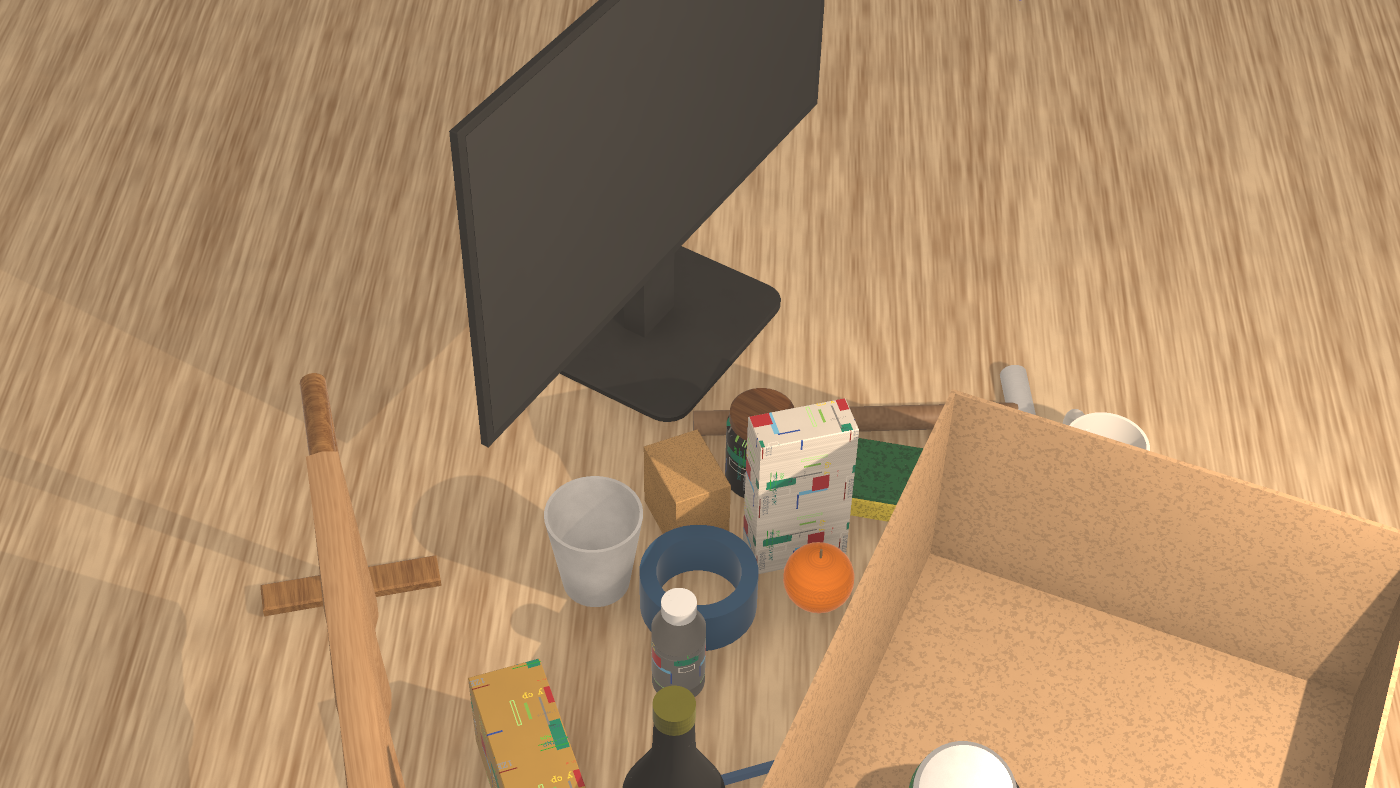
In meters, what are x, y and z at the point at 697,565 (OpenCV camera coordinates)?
(-0.002, 0.157, 1.822)

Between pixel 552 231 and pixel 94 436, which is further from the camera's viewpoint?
pixel 94 436

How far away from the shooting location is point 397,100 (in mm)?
2289

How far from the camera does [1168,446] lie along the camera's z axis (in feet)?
6.362

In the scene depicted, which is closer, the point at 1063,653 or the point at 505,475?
the point at 1063,653

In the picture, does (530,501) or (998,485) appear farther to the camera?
(530,501)

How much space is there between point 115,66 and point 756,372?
887 mm

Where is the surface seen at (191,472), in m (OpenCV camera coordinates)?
(-0.487, 0.075, 1.901)

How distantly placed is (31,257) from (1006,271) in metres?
1.033

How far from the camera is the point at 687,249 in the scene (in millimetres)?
2108

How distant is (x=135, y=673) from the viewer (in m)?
1.742

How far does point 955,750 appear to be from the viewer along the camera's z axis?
5.269ft

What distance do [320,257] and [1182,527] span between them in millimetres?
952

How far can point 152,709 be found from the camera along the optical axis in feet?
5.631

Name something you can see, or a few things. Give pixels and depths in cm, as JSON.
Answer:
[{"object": "box", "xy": [685, 484], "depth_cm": 179.5}]

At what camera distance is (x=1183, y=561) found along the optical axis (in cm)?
170.9

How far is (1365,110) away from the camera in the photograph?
7.542 feet

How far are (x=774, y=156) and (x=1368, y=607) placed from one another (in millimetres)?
867
